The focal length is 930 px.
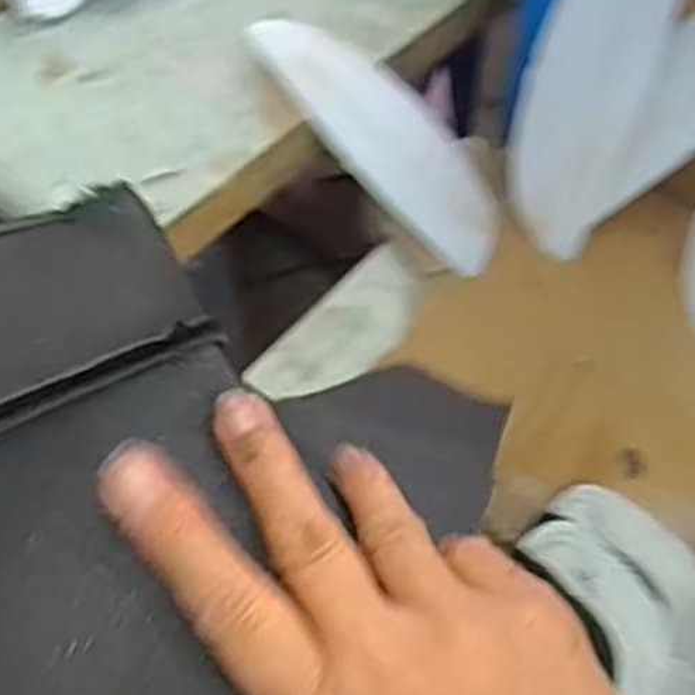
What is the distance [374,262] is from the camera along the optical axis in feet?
2.053

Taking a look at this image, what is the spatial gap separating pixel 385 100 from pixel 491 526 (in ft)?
0.987

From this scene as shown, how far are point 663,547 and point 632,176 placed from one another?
0.254 meters

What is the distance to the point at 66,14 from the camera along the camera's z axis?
2.259 ft

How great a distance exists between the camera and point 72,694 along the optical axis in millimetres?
206

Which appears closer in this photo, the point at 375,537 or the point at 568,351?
the point at 375,537

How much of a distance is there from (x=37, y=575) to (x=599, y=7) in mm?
507

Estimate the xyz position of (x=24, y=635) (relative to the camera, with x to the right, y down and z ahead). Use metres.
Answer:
(-0.074, 0.066, 0.212)

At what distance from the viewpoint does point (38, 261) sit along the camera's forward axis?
0.885ft

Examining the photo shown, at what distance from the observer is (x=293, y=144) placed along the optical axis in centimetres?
62.7

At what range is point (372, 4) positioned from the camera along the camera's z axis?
713 millimetres

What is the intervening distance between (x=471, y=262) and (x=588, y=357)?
104 millimetres

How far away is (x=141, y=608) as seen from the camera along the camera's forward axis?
22.0 cm

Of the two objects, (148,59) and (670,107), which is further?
(148,59)

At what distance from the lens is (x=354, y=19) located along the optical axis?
27.57 inches

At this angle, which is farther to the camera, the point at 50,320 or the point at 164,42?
the point at 164,42

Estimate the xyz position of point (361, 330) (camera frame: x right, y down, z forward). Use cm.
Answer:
(0.9, -1.0, 59.3)

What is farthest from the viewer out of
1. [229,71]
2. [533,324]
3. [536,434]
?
[229,71]

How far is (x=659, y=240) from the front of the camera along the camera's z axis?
0.619 metres

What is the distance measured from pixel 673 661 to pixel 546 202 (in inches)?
12.46

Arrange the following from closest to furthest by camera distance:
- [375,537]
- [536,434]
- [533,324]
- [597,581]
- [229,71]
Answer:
[375,537], [597,581], [536,434], [533,324], [229,71]

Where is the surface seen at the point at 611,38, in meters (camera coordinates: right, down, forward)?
(0.164, -0.191, 0.590)

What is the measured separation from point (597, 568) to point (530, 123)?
0.985 feet
